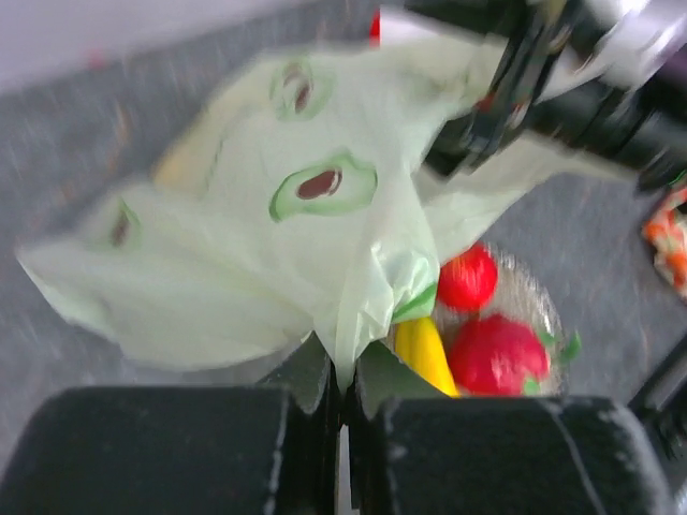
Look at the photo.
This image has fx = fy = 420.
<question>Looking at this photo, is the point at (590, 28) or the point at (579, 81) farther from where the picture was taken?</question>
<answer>The point at (579, 81), by depth.</answer>
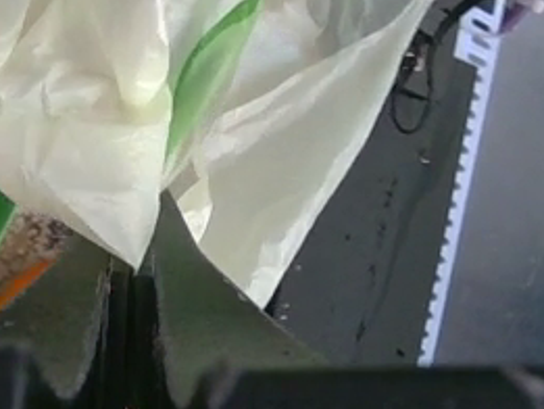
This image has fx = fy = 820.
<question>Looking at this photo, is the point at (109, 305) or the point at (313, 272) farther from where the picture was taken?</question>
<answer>The point at (313, 272), by depth.</answer>
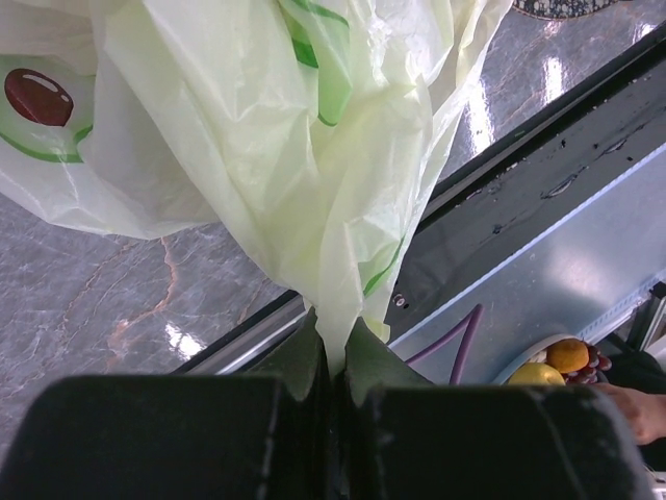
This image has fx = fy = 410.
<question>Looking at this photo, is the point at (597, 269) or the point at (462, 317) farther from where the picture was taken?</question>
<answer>The point at (597, 269), by depth.</answer>
